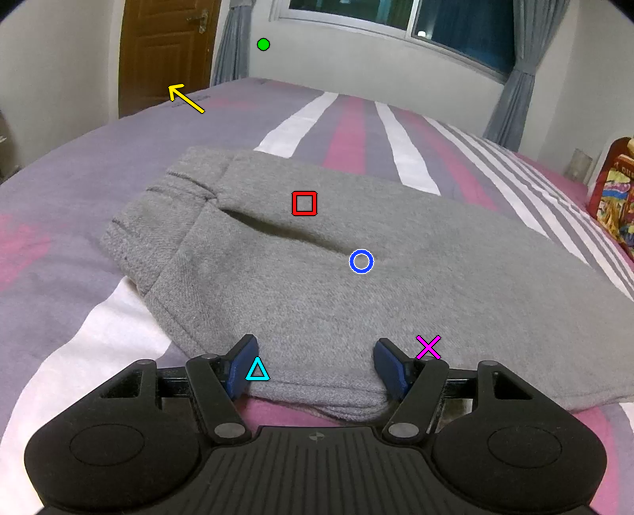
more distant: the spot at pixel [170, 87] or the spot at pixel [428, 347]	The spot at pixel [170, 87].
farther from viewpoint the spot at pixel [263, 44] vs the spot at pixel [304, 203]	The spot at pixel [263, 44].
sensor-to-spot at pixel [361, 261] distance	20.1 cm.
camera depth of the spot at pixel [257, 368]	13.4 cm.
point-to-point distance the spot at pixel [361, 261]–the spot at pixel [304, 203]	6.1 cm.
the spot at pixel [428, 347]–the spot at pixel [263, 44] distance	203.0 cm.
